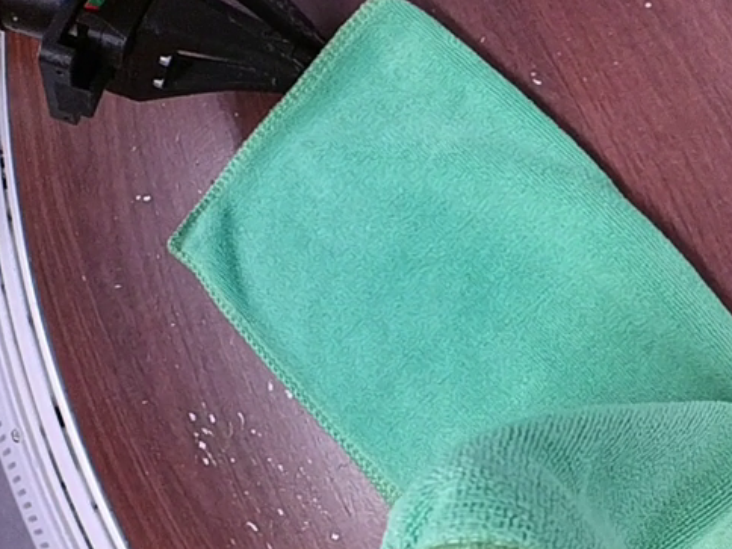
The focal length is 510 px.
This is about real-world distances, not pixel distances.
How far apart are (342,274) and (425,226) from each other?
0.128 feet

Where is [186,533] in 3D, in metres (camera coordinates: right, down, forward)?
(-0.102, 0.140, 0.247)

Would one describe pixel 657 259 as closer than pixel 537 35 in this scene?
Yes

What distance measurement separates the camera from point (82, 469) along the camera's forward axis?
0.928 feet

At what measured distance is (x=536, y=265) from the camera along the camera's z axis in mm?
179

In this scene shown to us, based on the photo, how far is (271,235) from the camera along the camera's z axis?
22.1cm

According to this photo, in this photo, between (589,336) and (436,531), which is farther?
(589,336)

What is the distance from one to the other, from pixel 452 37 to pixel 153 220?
0.17 metres

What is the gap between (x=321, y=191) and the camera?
0.21 m

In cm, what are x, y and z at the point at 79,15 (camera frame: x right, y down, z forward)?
(-9.6, -8.5, 13.7)

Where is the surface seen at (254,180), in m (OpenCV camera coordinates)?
(-0.050, -0.042, 0.224)

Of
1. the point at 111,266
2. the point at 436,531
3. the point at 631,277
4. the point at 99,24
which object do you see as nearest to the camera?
the point at 436,531

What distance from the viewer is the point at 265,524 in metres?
0.23

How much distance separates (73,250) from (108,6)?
18.4 cm

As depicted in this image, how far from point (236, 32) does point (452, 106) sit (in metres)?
0.09

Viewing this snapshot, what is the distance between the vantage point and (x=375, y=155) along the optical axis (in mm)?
203

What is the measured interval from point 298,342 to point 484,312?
7.8 cm

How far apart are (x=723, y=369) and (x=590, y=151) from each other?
94 mm

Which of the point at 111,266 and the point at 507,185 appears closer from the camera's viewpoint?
the point at 507,185

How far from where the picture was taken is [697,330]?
0.498 feet

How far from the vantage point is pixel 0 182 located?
0.33 m

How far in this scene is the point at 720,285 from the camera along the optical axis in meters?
0.15

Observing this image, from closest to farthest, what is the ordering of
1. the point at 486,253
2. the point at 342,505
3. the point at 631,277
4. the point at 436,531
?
the point at 436,531
the point at 631,277
the point at 486,253
the point at 342,505
